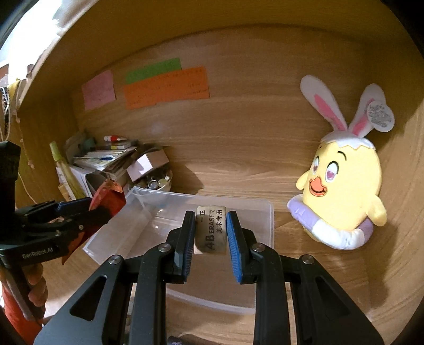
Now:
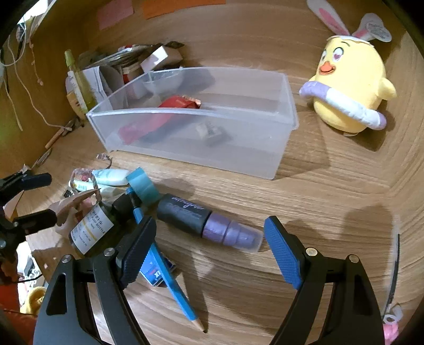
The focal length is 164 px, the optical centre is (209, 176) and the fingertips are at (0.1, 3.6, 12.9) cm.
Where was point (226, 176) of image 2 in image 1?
[214, 314]
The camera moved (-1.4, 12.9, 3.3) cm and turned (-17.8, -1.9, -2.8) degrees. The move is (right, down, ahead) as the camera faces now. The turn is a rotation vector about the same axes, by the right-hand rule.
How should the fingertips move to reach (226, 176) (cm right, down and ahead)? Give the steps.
In image 1: (214, 314)
Lens distortion: too large to triangulate
Depth by eye ≈ 17.9 cm
Right of the camera = (x - centre x) × depth / focal length = (226 - 209) × 17.9 / 164 = 1.9 cm
Down from the camera = (y - centre y) × depth / focal length = (176 - 176) × 17.9 / 164 = 0.0 cm
From the fingertips = (right, down, depth) - fingertips = (1.9, 0.0, 17.9) - (0.1, 3.6, 12.9) = (1.8, -3.6, 5.0) cm
Between the fingers? no
